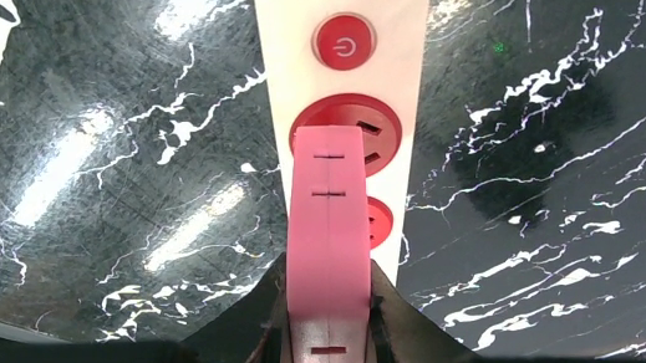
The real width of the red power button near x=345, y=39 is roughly 1.6 centimeters.
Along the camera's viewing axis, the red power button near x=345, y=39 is 13.0 centimeters out.
